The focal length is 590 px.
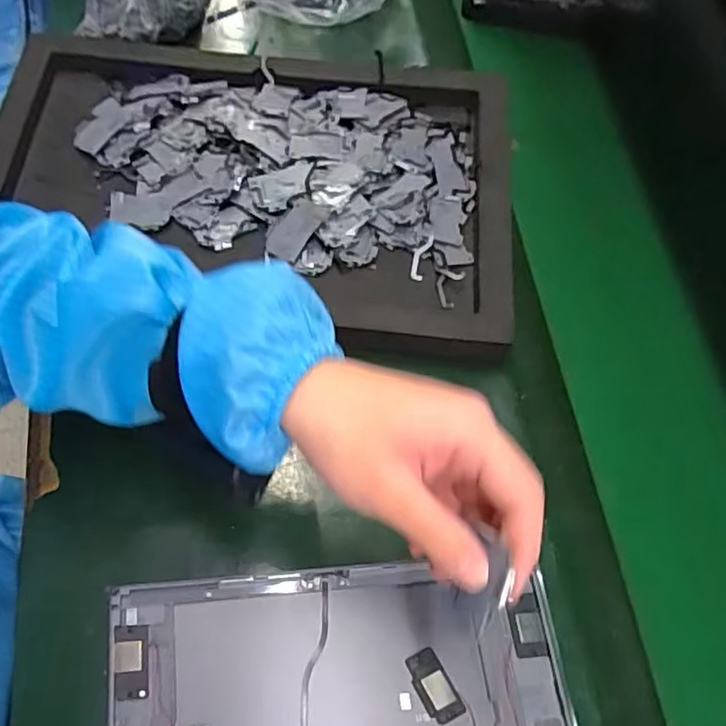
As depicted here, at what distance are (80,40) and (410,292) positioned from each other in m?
0.369

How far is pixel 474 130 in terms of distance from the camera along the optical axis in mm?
580

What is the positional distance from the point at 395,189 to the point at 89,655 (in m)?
0.407

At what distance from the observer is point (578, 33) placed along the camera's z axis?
701 mm

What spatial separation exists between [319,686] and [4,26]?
0.857m

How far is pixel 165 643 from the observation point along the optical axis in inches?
11.89

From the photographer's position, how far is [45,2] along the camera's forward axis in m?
0.823

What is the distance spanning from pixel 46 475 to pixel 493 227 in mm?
376

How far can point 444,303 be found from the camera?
18.74 inches

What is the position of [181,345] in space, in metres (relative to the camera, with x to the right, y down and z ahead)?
(-0.081, -0.005, 0.260)

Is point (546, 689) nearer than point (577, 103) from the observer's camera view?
Yes

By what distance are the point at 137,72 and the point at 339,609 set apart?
1.600 ft

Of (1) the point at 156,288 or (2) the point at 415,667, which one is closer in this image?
(1) the point at 156,288

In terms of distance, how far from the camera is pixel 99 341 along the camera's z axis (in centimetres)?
28.6

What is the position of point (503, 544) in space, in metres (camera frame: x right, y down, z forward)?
(0.056, 0.076, 0.238)

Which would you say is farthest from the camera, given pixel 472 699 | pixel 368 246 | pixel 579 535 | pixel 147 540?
pixel 368 246

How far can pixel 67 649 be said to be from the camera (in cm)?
31.5

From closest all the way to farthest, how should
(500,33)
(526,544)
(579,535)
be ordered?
1. (526,544)
2. (579,535)
3. (500,33)

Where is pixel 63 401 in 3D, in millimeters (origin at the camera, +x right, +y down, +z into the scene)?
(-164, 23, 306)

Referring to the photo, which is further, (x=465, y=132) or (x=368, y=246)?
(x=465, y=132)

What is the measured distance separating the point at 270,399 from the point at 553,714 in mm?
244

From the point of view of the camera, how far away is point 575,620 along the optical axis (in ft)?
1.196

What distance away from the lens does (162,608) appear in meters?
0.310
